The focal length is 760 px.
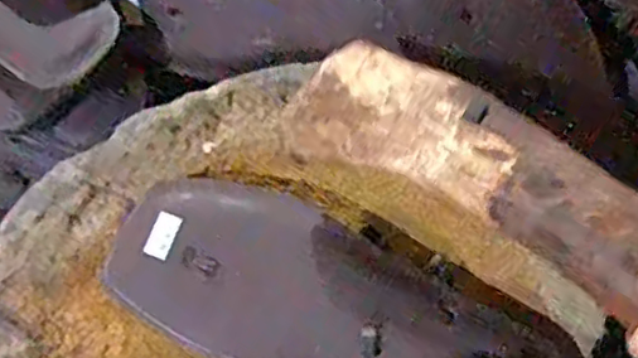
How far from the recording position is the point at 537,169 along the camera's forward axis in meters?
0.34

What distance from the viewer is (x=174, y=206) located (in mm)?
433

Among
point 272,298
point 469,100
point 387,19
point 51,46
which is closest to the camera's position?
point 469,100

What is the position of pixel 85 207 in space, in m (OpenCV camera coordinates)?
(-0.129, 0.017, 0.452)

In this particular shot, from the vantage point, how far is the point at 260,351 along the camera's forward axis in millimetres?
416

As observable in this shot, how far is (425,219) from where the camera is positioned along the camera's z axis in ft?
1.44

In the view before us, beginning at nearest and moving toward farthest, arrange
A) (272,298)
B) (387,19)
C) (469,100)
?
(469,100)
(272,298)
(387,19)

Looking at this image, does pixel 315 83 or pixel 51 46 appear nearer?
pixel 315 83

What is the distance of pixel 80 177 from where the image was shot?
0.45 m

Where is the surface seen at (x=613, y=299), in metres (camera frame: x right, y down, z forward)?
(0.134, 0.055, 0.329)

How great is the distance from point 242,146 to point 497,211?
0.563 ft

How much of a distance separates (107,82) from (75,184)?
0.208ft

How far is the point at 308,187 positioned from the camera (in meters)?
0.45

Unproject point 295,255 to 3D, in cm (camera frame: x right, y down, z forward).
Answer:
(-1.2, 4.3, 42.8)

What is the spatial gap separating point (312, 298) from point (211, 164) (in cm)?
10.0

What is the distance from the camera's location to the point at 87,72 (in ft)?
1.53

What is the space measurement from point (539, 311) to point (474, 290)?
39 millimetres

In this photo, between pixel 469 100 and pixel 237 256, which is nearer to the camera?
pixel 469 100

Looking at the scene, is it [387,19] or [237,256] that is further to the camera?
[387,19]

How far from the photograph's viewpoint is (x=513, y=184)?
1.116 feet

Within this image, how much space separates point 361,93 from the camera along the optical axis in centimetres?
36.8

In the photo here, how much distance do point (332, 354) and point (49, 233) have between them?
171 mm
